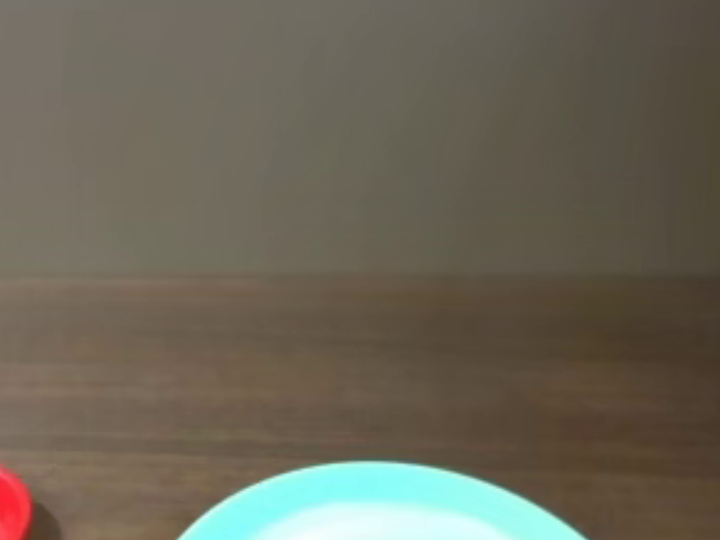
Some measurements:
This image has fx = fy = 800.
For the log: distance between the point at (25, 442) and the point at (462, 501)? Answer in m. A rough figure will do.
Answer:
roughly 0.22 m
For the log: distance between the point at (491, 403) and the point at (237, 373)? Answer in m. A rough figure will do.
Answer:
roughly 0.15 m
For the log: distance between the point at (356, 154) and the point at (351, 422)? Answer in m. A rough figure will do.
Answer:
roughly 0.22 m
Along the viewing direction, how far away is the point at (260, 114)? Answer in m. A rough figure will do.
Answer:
Maybe 0.57 m.
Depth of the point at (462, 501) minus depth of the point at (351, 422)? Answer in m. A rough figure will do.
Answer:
Looks like -0.08 m.
